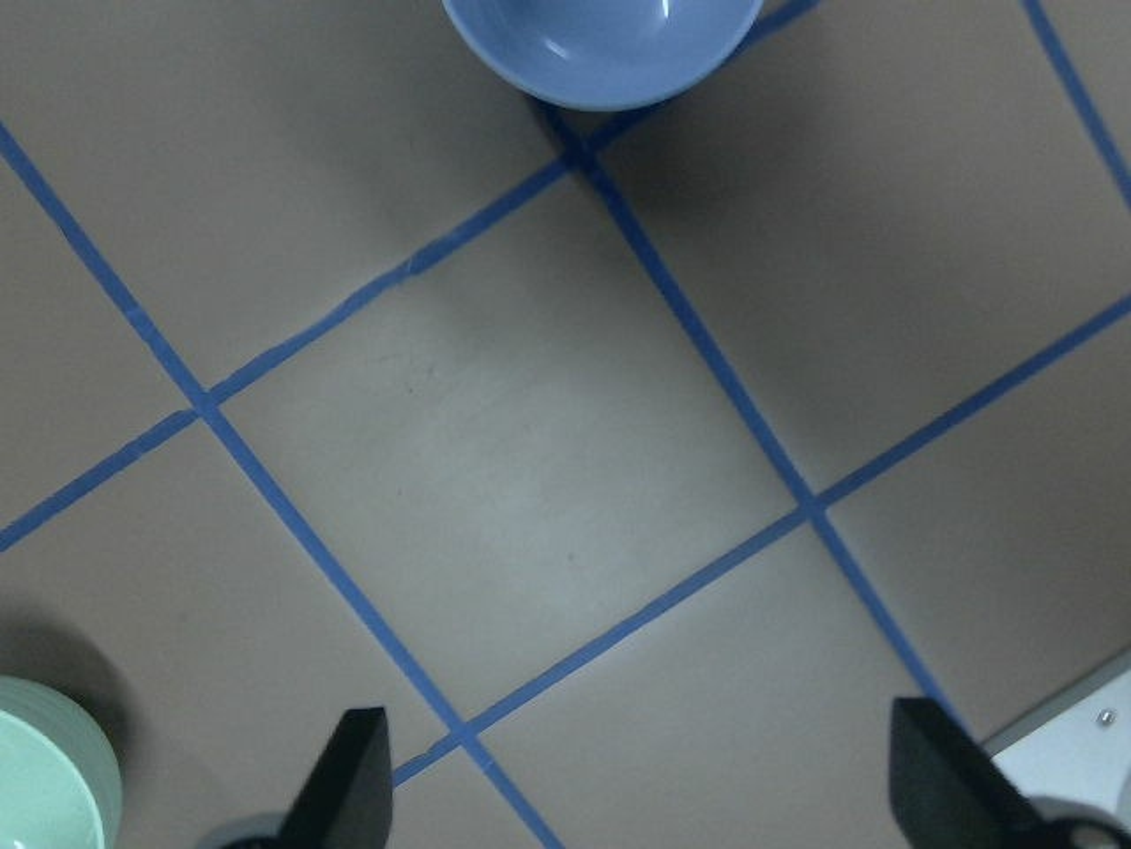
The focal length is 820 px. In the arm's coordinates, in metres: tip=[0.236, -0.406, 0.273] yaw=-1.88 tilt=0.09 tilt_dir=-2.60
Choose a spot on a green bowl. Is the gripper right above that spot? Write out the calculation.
Green bowl: pixel (60, 779)
Going straight down, the gripper lands at: (560, 454)
Offset right in the picture ≈ -0.262 m
Offset up in the picture ≈ -0.161 m
Picture right, in the arm's axes = (cos(yaw), sin(yaw)) = (cos(-1.88), sin(-1.88)) = (-0.304, -0.953)
Picture up, in the arm's axes = (-sin(yaw), cos(yaw)) = (0.953, -0.304)
Move = offset right · picture right + offset up · picture up = -0.262 · (-0.304, -0.953) + (-0.161) · (0.953, -0.304) = (-0.074, 0.299) m
Goal = tip + move = (0.236, -0.406) + (-0.074, 0.299) = (0.162, -0.107) m
Length of the move = √((-0.074)² + 0.299²) = 0.308 m
Lined up (within 0.02 m)? 0.308 ≥ 0.02, so no
